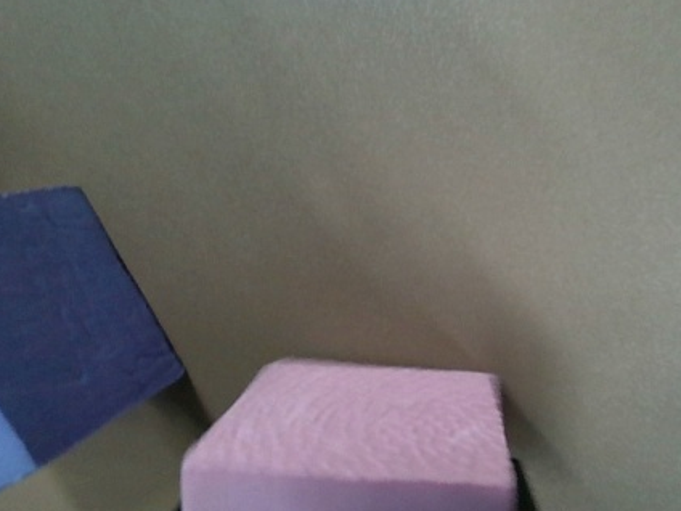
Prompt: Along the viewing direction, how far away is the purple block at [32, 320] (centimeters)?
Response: About 14.7 cm.

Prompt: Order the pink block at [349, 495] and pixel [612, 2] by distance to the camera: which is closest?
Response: The pink block at [349, 495].

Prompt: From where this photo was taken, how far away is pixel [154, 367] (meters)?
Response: About 0.173 m.

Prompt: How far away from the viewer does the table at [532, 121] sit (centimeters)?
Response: About 14.7 cm.

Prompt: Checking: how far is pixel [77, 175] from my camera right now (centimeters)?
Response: About 18.5 cm.

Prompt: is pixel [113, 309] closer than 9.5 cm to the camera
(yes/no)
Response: No.

